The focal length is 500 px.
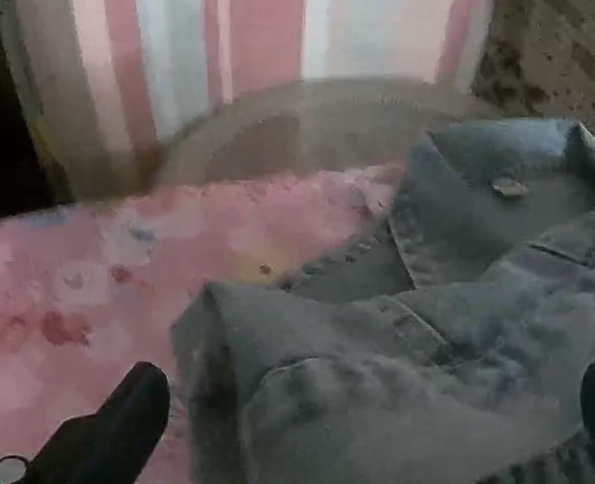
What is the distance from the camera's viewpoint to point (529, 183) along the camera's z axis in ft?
0.956

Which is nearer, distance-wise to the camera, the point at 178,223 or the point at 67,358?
the point at 67,358

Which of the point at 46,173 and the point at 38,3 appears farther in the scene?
the point at 38,3

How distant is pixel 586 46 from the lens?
578mm

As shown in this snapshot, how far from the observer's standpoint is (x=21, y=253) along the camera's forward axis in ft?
0.902

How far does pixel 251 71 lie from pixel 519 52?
1.421 ft

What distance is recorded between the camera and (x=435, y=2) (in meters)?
0.719

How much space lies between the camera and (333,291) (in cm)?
24.1

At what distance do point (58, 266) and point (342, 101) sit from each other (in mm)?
580

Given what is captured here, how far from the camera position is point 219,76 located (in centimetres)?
73.9

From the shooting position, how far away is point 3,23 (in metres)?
0.306

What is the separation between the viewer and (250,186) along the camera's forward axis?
313 millimetres

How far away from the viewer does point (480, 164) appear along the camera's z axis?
294 millimetres

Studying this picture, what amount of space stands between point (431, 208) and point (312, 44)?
0.549 m

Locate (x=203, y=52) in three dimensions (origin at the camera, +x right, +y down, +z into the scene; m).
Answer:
(-0.145, -0.277, 0.702)

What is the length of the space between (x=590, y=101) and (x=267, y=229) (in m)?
0.560

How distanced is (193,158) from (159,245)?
39.7 centimetres

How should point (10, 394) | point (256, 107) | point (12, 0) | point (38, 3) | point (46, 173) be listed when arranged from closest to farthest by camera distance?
point (10, 394) < point (12, 0) < point (46, 173) < point (38, 3) < point (256, 107)

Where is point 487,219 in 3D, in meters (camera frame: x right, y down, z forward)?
(0.106, -0.012, 0.269)

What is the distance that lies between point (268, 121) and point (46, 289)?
1.677ft

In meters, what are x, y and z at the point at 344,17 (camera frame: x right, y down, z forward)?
(0.065, -0.338, 0.709)

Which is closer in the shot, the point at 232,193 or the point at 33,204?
the point at 232,193

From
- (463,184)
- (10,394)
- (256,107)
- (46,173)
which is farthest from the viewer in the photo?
(256,107)
